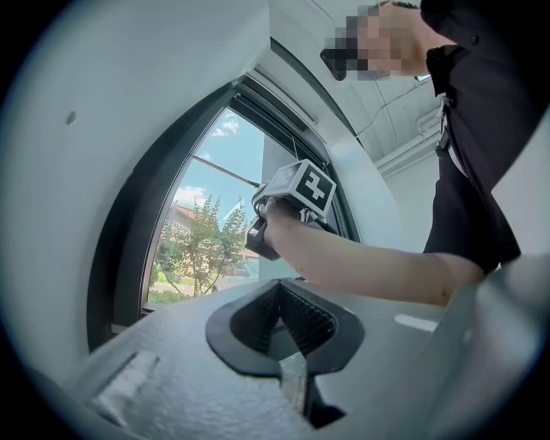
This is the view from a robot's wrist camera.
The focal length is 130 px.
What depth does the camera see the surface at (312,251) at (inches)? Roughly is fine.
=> 6 inches.
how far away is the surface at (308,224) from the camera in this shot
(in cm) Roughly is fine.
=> It's about 19 centimetres away.
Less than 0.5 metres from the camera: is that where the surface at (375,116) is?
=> No
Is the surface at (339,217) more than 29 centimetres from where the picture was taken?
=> Yes
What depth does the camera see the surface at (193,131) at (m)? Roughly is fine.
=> Approximately 0.21 metres.
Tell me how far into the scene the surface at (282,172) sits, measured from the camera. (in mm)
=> Close to 206 millimetres.
